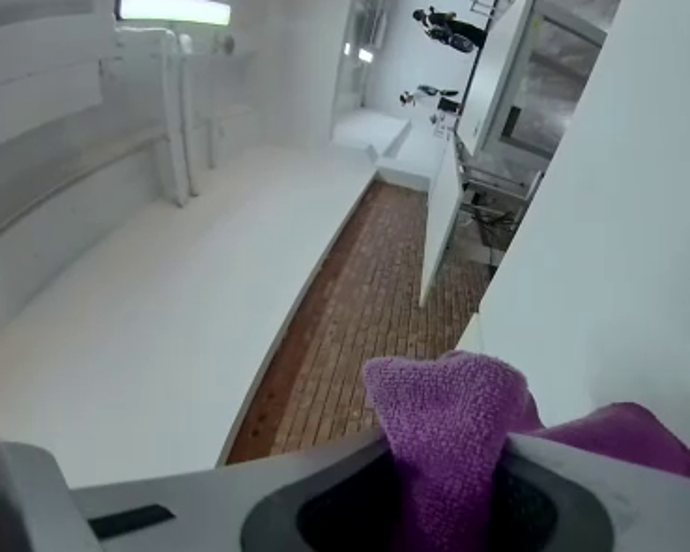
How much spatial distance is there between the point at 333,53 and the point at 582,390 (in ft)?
12.28

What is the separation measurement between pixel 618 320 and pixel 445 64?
582.3 centimetres

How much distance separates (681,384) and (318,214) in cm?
238.3

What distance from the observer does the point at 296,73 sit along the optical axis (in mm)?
3060

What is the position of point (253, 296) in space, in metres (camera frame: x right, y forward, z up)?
(-0.512, 1.622, -0.111)

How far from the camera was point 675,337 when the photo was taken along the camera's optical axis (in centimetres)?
10.1

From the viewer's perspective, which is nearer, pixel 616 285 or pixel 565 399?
pixel 616 285

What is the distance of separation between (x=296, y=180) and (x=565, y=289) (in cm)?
282.5

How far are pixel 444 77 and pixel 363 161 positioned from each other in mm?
2844

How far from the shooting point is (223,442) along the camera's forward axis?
102.7 cm

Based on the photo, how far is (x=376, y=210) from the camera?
9.176ft

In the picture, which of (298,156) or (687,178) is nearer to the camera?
(687,178)

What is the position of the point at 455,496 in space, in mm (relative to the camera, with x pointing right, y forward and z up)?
(26, 60, -60)

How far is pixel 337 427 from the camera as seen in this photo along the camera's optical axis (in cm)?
119.2

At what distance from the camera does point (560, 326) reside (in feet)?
0.79

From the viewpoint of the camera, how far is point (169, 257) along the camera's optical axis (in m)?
1.82

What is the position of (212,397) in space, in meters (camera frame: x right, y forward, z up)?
(-0.585, 1.167, -0.499)

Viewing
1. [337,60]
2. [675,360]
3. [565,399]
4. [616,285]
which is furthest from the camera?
[337,60]

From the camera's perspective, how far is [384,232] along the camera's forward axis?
97.43 inches

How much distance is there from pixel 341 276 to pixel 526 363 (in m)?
1.72

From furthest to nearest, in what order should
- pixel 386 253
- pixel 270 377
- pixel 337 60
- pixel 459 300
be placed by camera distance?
pixel 337 60, pixel 386 253, pixel 459 300, pixel 270 377

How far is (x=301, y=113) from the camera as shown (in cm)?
331.8

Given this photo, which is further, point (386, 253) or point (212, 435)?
point (386, 253)
